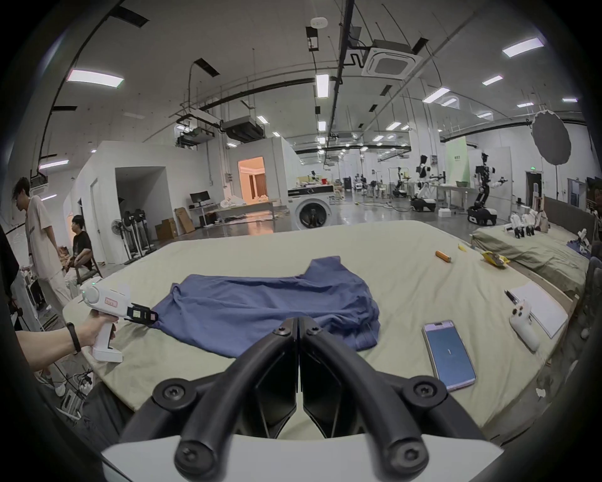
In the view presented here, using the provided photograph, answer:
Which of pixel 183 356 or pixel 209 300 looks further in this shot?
pixel 209 300

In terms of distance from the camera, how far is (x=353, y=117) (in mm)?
7491

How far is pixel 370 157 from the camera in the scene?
7.523 m

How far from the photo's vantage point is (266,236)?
115.0 cm

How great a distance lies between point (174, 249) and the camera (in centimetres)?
111.1

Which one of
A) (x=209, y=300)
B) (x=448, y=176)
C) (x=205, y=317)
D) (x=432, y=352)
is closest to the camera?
(x=432, y=352)

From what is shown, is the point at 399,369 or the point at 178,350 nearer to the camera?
the point at 399,369

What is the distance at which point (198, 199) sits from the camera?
5.586m

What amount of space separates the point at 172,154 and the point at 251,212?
5.021m

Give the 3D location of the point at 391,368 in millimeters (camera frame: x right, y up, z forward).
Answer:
(149, -210, 220)

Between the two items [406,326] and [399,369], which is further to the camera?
[406,326]

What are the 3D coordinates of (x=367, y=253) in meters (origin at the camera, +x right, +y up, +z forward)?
(0.267, -0.048, 0.688)

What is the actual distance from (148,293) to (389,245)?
1.046 metres

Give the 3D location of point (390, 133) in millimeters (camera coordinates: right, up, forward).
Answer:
(4464, 5377, 7149)

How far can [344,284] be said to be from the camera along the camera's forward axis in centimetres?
46.2

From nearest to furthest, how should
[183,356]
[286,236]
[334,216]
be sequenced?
[183,356]
[286,236]
[334,216]

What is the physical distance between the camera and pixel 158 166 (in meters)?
4.079

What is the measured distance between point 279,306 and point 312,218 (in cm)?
198.8

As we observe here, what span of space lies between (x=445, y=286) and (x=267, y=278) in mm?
543

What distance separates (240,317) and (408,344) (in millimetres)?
372

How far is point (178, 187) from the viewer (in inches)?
195.77

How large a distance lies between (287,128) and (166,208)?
6771mm

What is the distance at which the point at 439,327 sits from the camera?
0.847 ft
